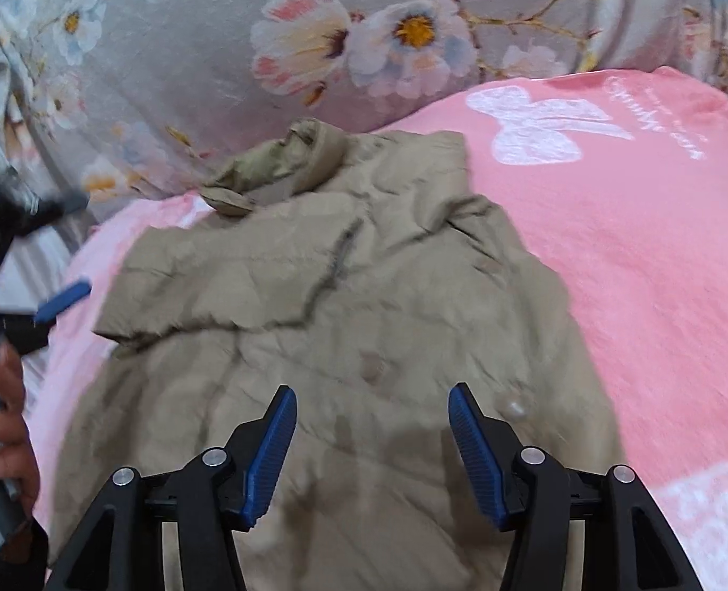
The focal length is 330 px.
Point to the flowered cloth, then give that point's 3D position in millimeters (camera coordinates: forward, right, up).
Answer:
(316, 44), at (398, -75, 391)

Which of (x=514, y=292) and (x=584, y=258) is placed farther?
(x=584, y=258)

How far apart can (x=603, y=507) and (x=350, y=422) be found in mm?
120

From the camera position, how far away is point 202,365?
0.734 feet

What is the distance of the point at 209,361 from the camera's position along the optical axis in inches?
8.83

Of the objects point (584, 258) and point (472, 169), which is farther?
point (472, 169)

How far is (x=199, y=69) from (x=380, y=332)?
545 millimetres

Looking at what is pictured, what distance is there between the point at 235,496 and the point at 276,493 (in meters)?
0.09

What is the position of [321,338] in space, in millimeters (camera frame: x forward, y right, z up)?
(201, -26, -26)

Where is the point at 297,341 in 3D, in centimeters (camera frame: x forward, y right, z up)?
(20.7, -4.3, -2.9)

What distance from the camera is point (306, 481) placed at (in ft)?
0.44

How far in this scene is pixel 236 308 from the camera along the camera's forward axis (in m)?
0.26

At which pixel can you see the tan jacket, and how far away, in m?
[370, 326], 0.194 m

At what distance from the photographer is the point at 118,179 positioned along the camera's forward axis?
58.9cm

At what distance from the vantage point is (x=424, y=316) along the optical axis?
18.3cm

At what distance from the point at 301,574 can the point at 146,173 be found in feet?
2.61

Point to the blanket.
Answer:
(662, 283)

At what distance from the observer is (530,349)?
0.475ft

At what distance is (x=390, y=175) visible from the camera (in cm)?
30.4

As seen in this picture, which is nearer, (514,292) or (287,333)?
(514,292)
